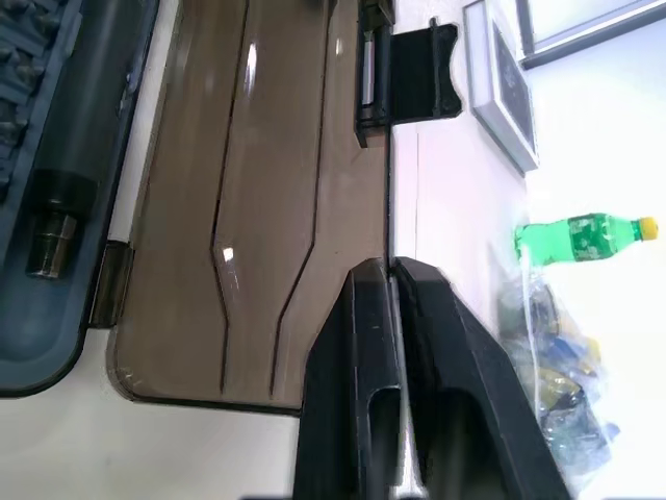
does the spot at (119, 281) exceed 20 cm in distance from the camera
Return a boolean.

False

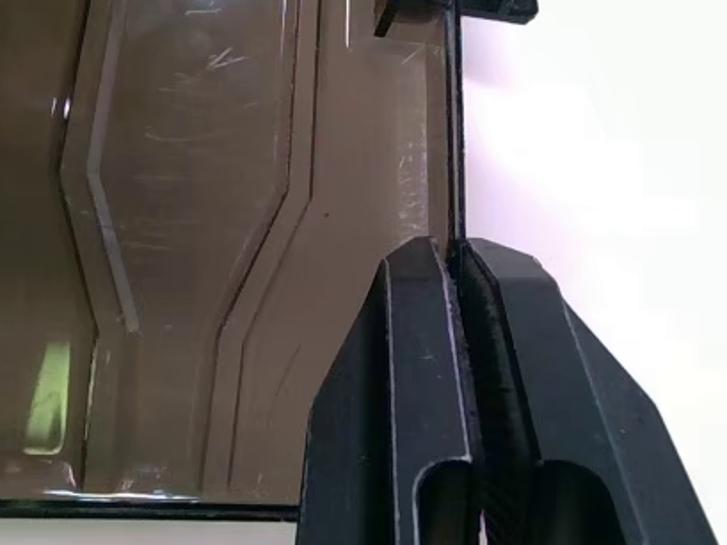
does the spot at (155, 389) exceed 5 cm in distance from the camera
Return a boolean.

True

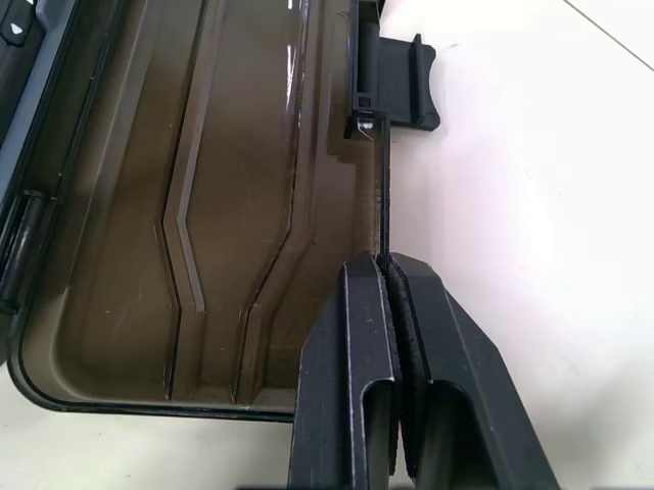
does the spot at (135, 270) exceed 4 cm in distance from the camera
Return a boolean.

True

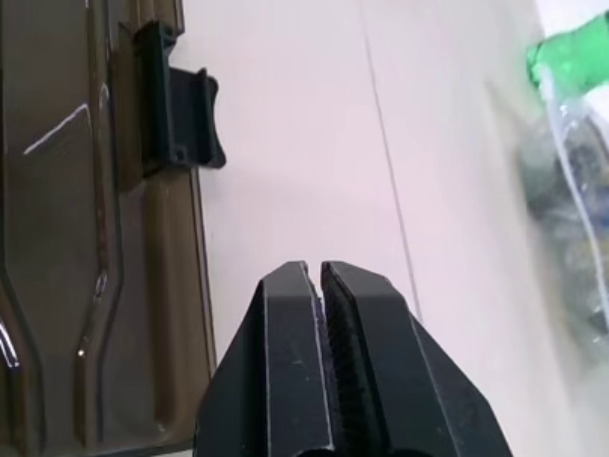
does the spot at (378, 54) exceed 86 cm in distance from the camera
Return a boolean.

False

